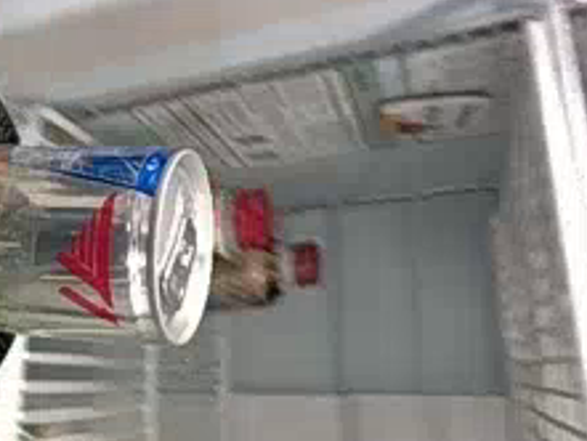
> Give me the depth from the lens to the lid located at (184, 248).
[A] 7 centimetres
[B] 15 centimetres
B
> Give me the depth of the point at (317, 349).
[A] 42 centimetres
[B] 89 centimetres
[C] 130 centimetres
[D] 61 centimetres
D
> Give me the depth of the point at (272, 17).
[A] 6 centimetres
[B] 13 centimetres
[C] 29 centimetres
C
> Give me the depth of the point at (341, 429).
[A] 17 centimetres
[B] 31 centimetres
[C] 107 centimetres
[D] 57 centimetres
D
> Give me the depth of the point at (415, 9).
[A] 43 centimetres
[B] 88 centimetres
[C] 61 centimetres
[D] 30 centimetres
D
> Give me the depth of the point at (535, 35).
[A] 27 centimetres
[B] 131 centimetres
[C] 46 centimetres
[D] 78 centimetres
A
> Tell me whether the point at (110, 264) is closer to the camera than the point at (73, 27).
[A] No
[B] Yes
B
